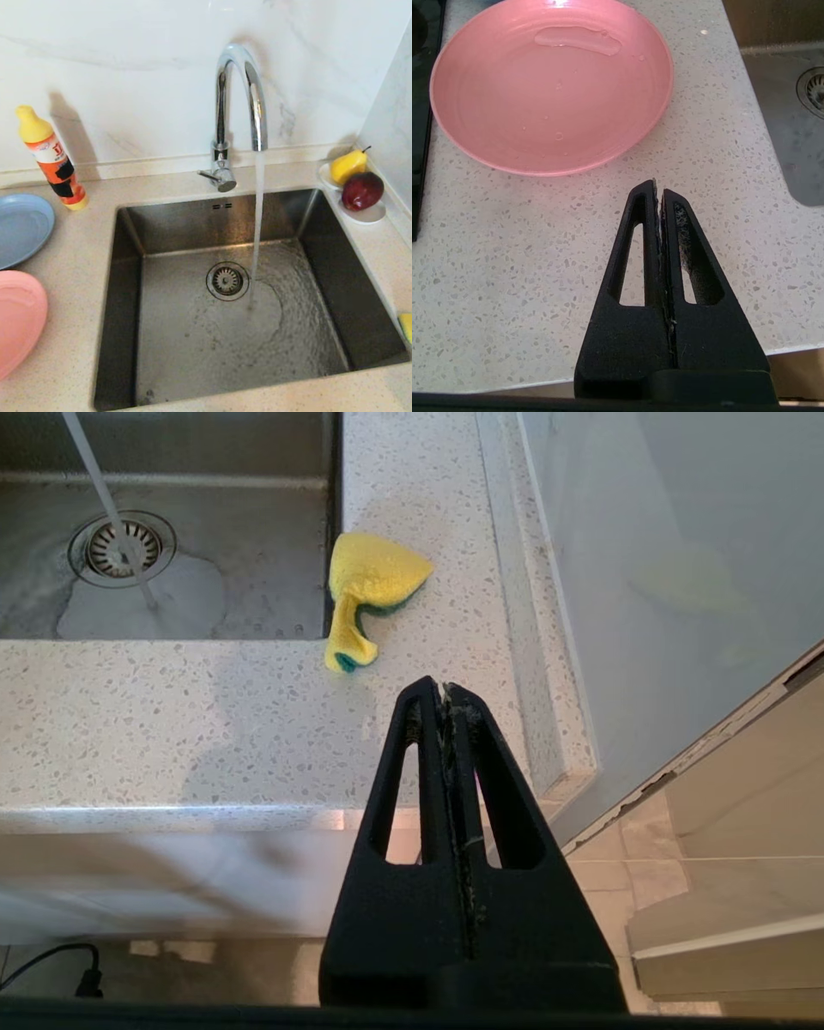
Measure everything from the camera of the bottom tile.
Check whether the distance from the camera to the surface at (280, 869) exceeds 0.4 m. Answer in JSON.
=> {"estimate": false}
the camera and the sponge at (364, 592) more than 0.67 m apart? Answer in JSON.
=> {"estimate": false}
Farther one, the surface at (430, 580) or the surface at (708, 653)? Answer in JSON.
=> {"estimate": "surface at (430, 580)"}
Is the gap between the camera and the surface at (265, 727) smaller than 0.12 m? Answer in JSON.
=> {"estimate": false}
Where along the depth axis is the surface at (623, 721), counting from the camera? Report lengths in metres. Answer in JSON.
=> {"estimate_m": 0.202}
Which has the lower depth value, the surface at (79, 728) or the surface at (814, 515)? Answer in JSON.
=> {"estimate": "surface at (814, 515)"}
